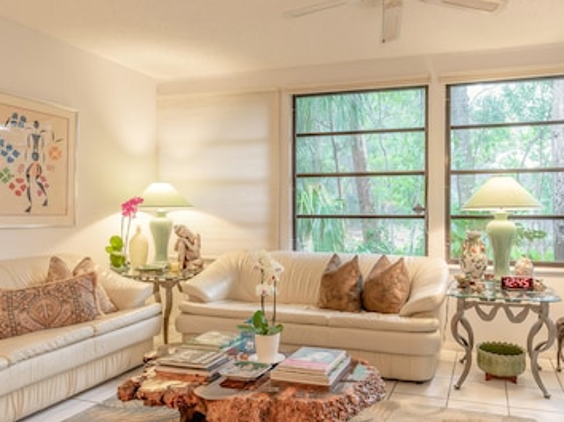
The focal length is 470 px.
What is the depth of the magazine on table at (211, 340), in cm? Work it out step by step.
Opposite edges: (182, 341), (247, 344)
True size ≈ 36.4 cm
Apparent size = sqrt((247 - 182)^2 + (344 - 341)^2) = 65 px
Depth = focal length * true size / apparent size = 470 * 36.4 / 65 = 263.2 cm
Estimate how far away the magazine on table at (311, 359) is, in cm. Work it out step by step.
Opposite edges: (277, 368), (347, 354)
True size ≈ 34.8 cm
Apparent size = sqrt((347 - 277)^2 + (368 - 354)^2) = 71 px
Depth = focal length * true size / apparent size = 470 * 34.8 / 71 = 230.4 cm
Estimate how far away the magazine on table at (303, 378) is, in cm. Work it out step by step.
Opposite edges: (270, 375), (349, 369)
True size ≈ 37.4 cm
Apparent size = sqrt((349 - 270)^2 + (375 - 369)^2) = 79 px
Depth = focal length * true size / apparent size = 470 * 37.4 / 79 = 222.5 cm
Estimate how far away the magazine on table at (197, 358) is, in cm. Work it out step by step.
Opposite edges: (161, 356), (227, 362)
True size ≈ 33.9 cm
Apparent size = sqrt((227 - 161)^2 + (362 - 356)^2) = 66 px
Depth = focal length * true size / apparent size = 470 * 33.9 / 66 = 241.4 cm
